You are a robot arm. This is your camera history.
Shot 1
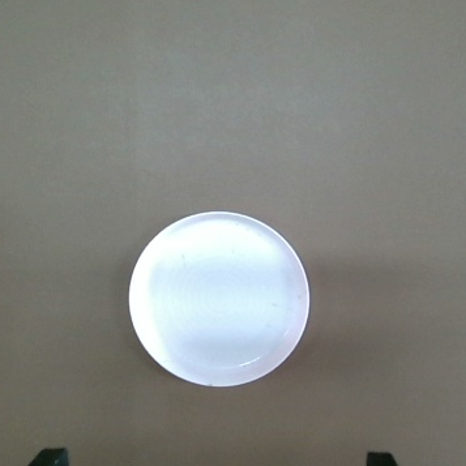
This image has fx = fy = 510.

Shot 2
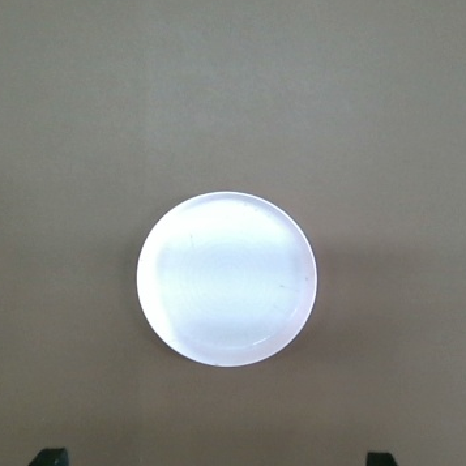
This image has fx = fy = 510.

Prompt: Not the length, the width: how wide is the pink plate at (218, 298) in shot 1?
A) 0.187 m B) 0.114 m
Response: A

